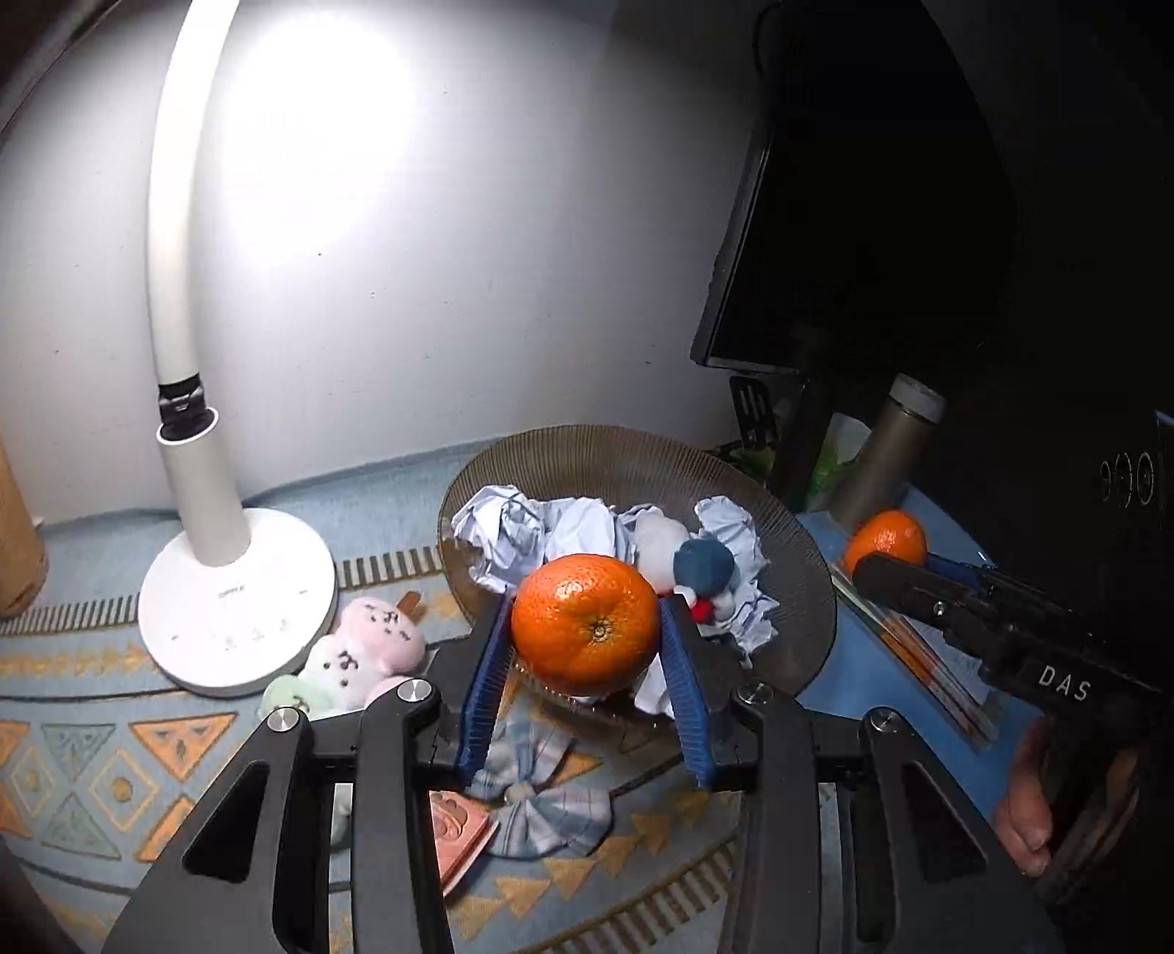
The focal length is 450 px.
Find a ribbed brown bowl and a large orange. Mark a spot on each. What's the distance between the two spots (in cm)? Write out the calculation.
Ribbed brown bowl: at (625, 468), depth ≈ 40.0 cm
Large orange: at (585, 621), depth ≈ 10.4 cm
Difference in the image plane ≈ 6.3 cm
Depth difference = 40.0 - 10.4 = 29.6 cm
Distance = √(difference in the image plane² + depth difference²) = √(6.3² + 29.6²) = 30.3 cm
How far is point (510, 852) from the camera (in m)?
0.17
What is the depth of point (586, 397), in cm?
42.7
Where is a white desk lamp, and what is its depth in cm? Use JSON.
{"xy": [238, 597], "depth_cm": 22.5}
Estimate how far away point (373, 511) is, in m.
0.34
